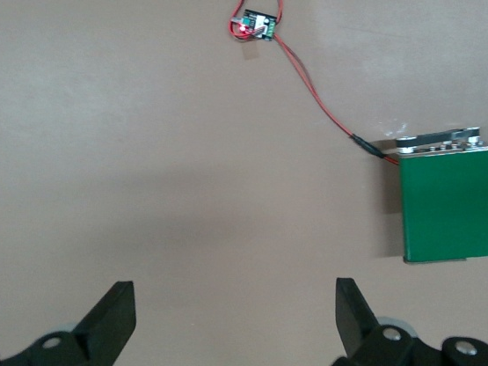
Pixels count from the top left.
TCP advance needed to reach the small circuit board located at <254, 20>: 35.4 centimeters
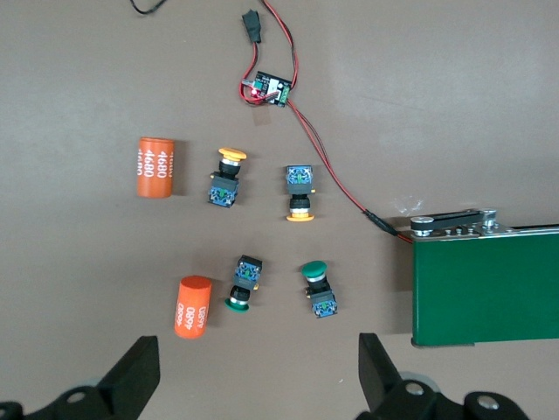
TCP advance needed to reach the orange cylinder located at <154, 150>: 29.2 centimeters
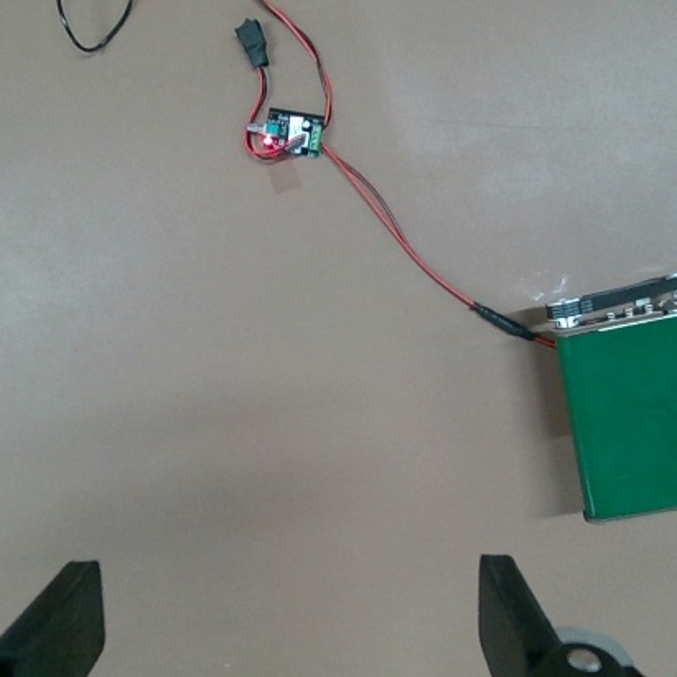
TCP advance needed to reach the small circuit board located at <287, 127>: 40.0 centimeters
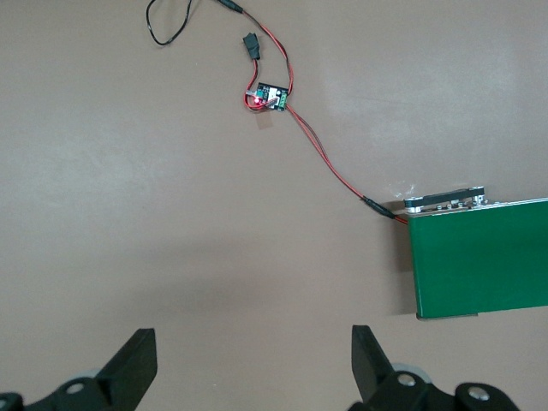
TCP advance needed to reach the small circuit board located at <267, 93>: 37.4 centimeters
